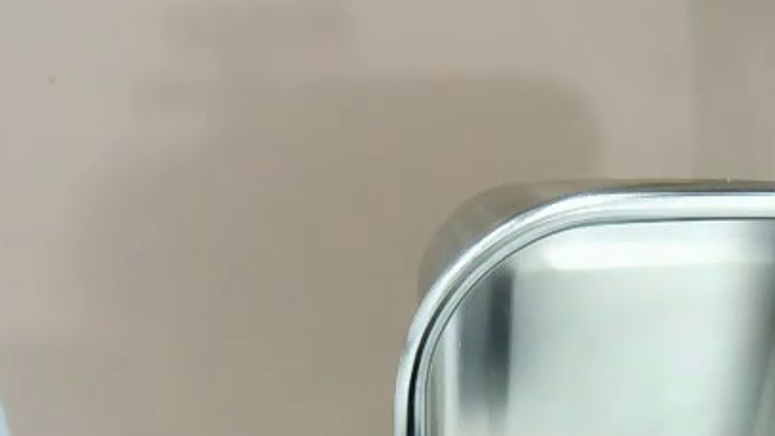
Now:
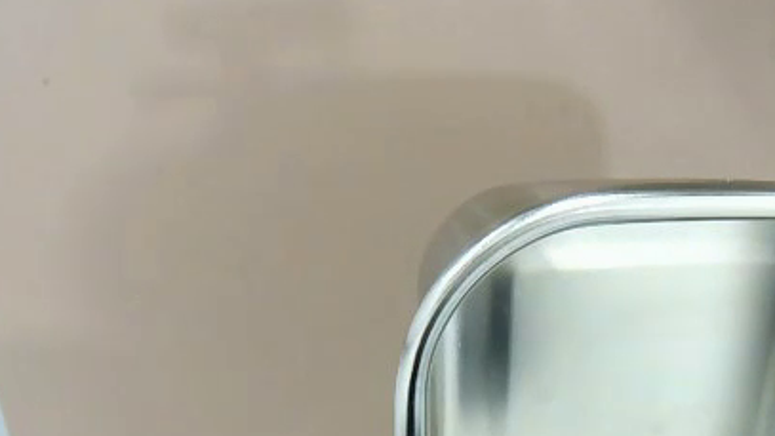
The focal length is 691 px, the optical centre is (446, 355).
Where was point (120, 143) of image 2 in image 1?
[122, 142]
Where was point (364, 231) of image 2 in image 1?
[364, 231]
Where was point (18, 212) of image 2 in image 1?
[19, 210]
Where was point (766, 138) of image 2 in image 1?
[765, 141]
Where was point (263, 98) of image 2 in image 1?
[265, 98]
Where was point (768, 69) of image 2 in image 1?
[768, 72]
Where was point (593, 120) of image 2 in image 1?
[593, 123]
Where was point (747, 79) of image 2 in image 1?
[747, 82]
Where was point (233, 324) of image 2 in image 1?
[233, 323]
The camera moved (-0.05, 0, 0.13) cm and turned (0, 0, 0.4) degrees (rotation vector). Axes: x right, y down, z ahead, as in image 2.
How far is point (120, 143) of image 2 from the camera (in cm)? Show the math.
Same point in image 1: (122, 142)
Lens distortion: too large to triangulate
Estimated depth ≈ 30.0 cm
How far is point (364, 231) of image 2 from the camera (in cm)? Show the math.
Same point in image 1: (364, 231)
Lens distortion: small
Corrected for the turn = (364, 231) rotated by (0, 0, -0.4) degrees = (363, 232)
Disparity in x = 363 − 364 = -1 px, too small to triangulate
Estimated depth ≈ 32.0 cm
